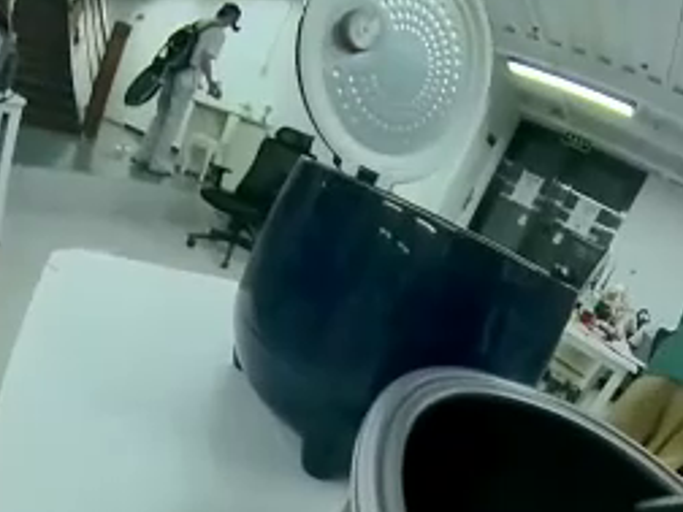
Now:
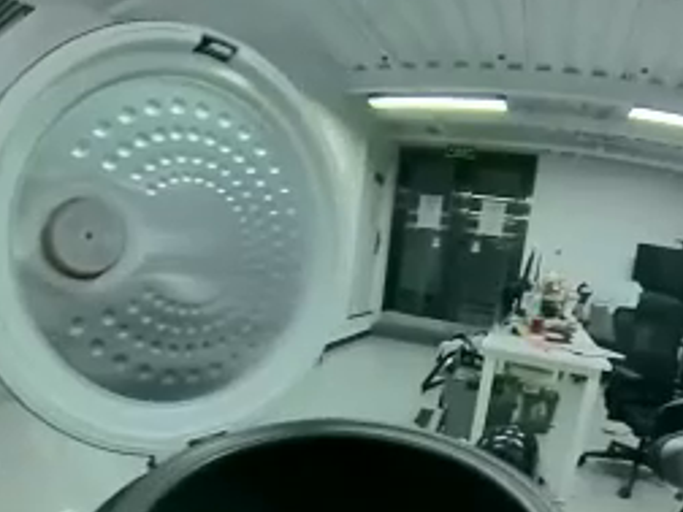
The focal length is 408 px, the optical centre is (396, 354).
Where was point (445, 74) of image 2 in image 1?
[587, 64]
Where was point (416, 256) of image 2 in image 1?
[498, 225]
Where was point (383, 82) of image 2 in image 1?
[527, 51]
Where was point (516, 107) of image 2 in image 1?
[643, 119]
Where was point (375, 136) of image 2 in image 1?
[501, 99]
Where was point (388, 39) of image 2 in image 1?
[544, 13]
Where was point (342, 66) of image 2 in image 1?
[494, 24]
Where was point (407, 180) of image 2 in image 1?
[516, 153]
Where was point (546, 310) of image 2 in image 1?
[600, 311]
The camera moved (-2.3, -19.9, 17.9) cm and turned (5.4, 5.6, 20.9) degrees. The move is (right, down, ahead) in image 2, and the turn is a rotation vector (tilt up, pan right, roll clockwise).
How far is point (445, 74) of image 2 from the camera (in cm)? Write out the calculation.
Same point in image 1: (587, 64)
Lens distortion: too large to triangulate
Estimated depth ~ 329.4 cm
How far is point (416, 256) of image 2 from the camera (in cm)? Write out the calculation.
Same point in image 1: (498, 225)
Lens distortion: small
Corrected for the turn = (498, 225) rotated by (-5.4, -5.6, -20.9) degrees = (412, 247)
Disparity in y = 247 - 256 = -9 px, too small to triangulate
Estimated depth ~ 549.4 cm
